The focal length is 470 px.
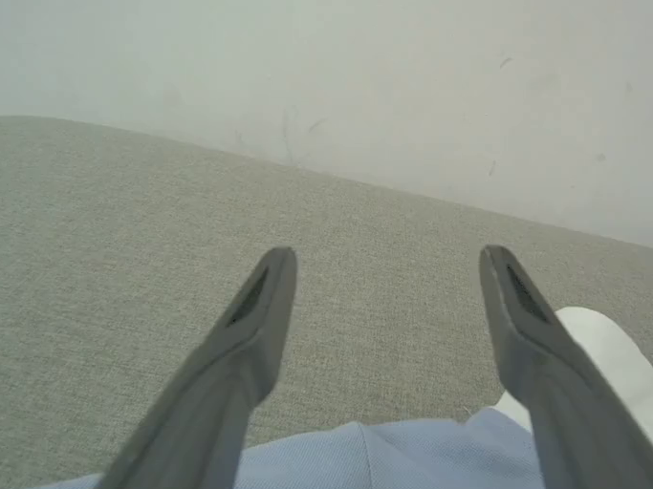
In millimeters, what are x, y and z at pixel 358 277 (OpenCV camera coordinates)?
(20, 21, 308)

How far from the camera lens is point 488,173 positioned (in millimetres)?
571

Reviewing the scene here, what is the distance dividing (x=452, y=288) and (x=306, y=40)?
1.162 ft

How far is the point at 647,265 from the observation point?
37.2 centimetres

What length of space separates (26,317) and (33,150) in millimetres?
211

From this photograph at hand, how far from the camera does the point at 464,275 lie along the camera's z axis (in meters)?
0.33

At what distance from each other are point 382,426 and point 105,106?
567 millimetres

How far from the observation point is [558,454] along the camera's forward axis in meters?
0.06

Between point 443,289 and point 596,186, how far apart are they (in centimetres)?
37.5

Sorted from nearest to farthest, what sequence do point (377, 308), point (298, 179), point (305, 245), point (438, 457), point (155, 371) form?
point (438, 457) → point (155, 371) → point (377, 308) → point (305, 245) → point (298, 179)

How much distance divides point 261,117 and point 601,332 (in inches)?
18.34

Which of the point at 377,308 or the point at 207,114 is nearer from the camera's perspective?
the point at 377,308

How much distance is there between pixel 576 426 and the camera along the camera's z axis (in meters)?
0.06

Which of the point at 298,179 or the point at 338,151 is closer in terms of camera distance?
the point at 298,179

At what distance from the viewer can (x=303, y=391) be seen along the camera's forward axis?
23.6 cm

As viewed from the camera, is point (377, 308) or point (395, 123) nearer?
point (377, 308)

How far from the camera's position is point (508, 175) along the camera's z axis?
0.57 m

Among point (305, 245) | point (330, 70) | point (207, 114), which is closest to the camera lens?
point (305, 245)

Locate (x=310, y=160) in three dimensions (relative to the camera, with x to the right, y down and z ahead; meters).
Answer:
(-0.021, -0.108, 0.612)

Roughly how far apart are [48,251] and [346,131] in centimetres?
36.0

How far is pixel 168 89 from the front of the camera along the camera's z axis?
23.39 inches

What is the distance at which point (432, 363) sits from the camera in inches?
9.99

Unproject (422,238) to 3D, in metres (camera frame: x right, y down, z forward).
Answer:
(0.073, -0.004, 0.359)
